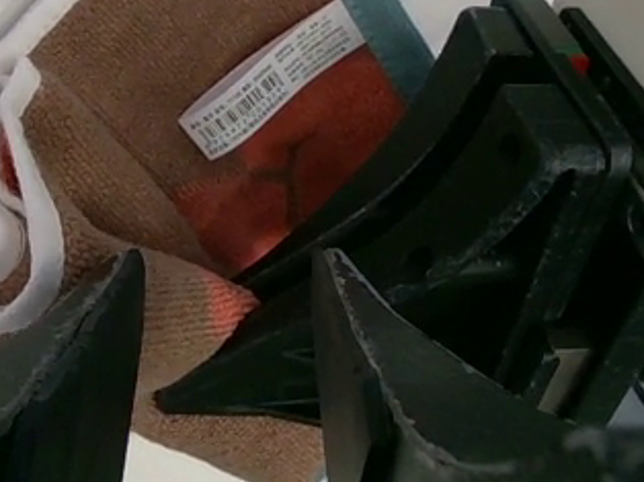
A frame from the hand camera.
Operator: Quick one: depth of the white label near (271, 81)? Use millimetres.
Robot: The white label near (271, 81) sits 228 millimetres from the camera.
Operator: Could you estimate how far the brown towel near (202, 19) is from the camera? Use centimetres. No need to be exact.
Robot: The brown towel near (202, 19) appears at a camera distance of 22 centimetres.
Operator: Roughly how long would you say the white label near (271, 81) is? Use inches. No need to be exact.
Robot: The object referred to as the white label near (271, 81) is roughly 2 inches long.
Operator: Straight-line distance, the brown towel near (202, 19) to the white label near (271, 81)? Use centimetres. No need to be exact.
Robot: The actual distance between the brown towel near (202, 19) and the white label near (271, 81) is close to 3 centimetres.
